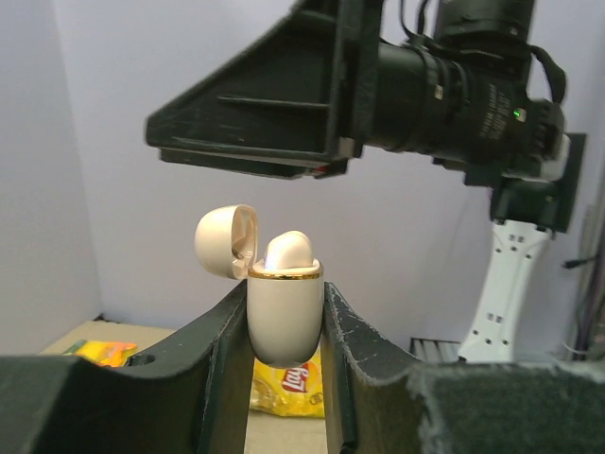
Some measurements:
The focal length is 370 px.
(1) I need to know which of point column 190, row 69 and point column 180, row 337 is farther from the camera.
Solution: point column 190, row 69
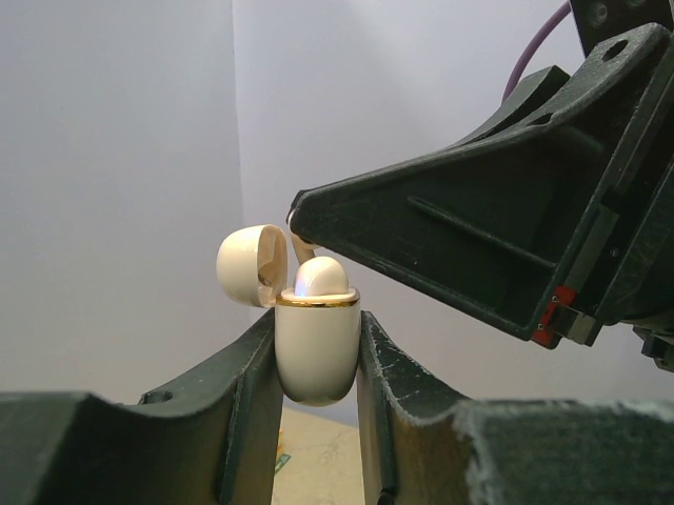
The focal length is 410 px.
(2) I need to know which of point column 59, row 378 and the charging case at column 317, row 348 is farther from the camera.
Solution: point column 59, row 378
